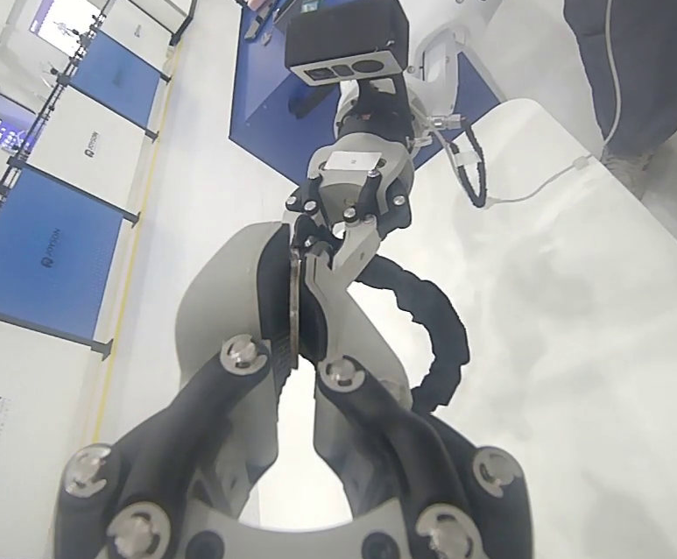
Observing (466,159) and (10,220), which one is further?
(10,220)

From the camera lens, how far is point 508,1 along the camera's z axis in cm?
158.3

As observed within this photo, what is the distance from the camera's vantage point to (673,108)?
0.814m

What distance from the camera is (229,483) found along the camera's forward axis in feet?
0.267

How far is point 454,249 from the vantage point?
0.551 meters

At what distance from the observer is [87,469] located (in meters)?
0.069

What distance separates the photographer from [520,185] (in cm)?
51.8

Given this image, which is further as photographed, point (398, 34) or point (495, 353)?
point (495, 353)

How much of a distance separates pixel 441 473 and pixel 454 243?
1.659 feet

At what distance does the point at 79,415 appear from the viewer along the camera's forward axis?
2.734m

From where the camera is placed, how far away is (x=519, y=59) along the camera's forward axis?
1.435 m

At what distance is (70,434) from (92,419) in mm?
161

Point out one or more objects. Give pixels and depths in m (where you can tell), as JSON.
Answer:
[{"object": "key", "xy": [294, 293], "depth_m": 0.120}, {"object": "black cable", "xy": [447, 326]}]

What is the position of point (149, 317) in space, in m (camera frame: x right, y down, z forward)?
(-1.282, 0.261, 2.749)

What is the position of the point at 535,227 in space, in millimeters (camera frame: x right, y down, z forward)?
(220, -59, 487)

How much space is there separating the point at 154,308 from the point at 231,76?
2.184 m

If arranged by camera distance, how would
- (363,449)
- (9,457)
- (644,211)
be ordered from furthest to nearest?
(9,457) → (644,211) → (363,449)

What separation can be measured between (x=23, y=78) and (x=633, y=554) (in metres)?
7.049
